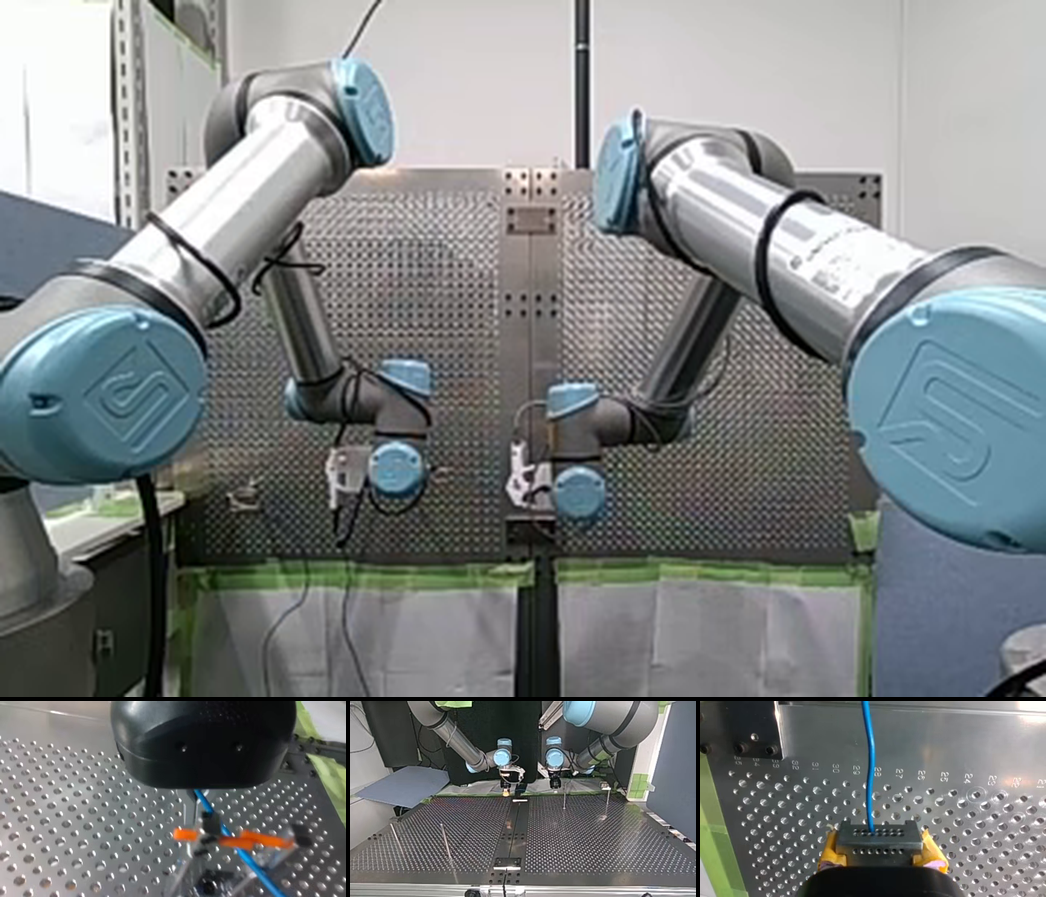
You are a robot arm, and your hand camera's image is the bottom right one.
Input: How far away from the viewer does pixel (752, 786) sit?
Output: roughly 255mm
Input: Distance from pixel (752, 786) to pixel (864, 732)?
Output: roughly 132mm
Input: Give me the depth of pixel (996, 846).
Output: roughly 242mm
